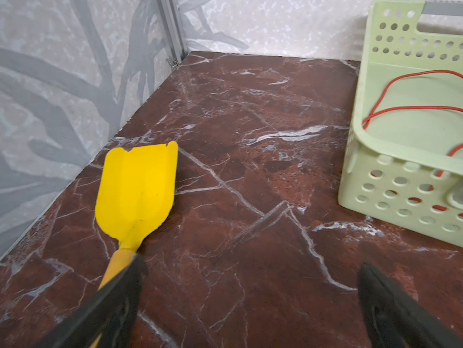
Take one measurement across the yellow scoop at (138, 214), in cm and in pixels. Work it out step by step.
True span ≈ 6.5 cm
Opposite edges: (95, 210), (166, 217)
Span in pixels = √((166 − 95)² + (217 − 210)²) = 71 px
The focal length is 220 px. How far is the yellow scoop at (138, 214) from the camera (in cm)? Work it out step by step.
Distance = focal length × true span ÷ span in pixels = 220 × 6.5 ÷ 71 = 20.1 cm
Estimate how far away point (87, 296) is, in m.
0.161
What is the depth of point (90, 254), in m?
0.181
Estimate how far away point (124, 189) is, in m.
0.205
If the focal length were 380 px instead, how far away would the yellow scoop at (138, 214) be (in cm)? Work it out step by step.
Distance = focal length × true span ÷ span in pixels = 380 × 6.5 ÷ 71 = 34.8 cm
